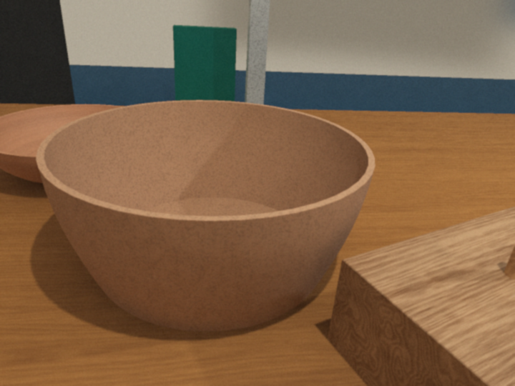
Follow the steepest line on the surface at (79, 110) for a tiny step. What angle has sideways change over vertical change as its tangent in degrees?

13 deg

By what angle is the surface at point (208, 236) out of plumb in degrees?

4 deg

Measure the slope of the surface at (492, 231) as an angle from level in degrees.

0 deg

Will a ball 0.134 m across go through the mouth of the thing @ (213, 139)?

Yes

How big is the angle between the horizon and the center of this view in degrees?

27 deg

